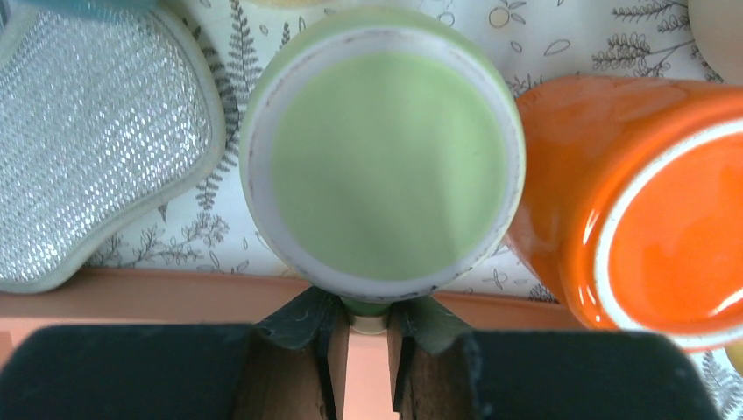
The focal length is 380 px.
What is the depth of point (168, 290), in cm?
18.4
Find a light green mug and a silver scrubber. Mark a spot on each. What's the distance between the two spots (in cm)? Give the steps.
Light green mug: pixel (383, 164), depth ≈ 7.6 cm
Silver scrubber: pixel (112, 113), depth ≈ 15.1 cm
Offset across the image ≈ 11.2 cm
Depth offset = 15.1 − 7.6 = 7.5 cm
Total distance = √(offset across the image² + depth offset²) = √(11.2² + 7.5²) = 13.5 cm
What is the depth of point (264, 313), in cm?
17.5
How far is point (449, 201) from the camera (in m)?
0.078
